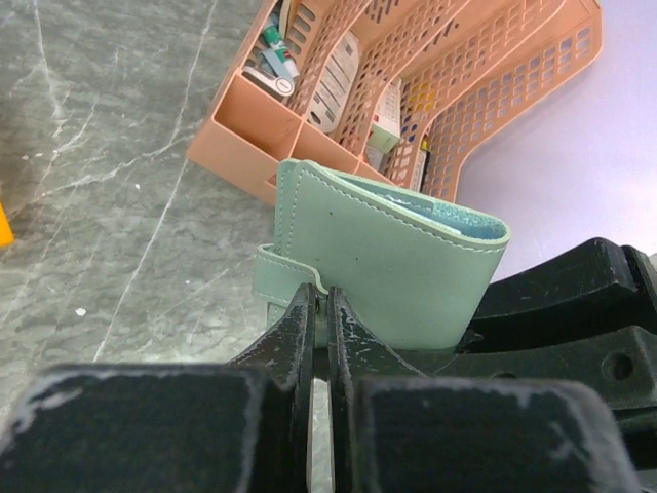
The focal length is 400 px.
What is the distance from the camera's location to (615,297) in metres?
0.13

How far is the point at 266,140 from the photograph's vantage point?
461 millimetres

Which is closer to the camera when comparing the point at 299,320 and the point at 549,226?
the point at 299,320

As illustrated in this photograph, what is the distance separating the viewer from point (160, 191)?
0.41 metres

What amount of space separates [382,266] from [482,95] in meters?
0.56

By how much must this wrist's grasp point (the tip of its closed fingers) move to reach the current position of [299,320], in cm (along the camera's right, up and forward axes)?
(-0.9, 0.0, -4.2)

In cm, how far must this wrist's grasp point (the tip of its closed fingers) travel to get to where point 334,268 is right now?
1.4

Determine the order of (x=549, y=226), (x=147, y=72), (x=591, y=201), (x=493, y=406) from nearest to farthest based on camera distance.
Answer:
(x=493, y=406) < (x=147, y=72) < (x=591, y=201) < (x=549, y=226)

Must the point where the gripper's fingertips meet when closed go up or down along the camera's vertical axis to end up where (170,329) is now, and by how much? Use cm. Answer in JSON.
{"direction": "down", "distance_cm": 6.0}

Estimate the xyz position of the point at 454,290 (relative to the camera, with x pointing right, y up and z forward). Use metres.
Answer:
(0.040, -0.013, 0.128)

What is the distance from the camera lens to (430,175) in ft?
1.98

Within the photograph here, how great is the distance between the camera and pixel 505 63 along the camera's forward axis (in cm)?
56.7

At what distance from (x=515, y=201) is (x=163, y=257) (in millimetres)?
480

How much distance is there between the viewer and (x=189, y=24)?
1.538 feet

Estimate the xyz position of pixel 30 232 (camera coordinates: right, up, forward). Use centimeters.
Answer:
(-25.8, 1.4, 34.5)

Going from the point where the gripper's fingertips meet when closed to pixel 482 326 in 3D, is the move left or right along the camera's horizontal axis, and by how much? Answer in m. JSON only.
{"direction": "right", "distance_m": 0.058}

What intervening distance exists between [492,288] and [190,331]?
327mm

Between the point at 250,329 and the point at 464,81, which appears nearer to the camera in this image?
the point at 250,329

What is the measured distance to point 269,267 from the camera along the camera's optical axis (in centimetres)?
15.3

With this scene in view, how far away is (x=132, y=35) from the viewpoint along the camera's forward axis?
1.406 feet

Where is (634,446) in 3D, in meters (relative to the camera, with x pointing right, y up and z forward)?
(0.090, -0.058, 0.117)

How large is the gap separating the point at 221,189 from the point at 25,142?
0.18m

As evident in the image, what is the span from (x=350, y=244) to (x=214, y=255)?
32.6 centimetres

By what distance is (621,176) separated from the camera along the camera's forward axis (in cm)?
47.3

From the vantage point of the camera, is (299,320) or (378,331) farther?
(378,331)

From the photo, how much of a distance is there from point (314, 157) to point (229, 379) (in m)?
0.45

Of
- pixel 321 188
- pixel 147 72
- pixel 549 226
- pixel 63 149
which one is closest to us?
pixel 321 188
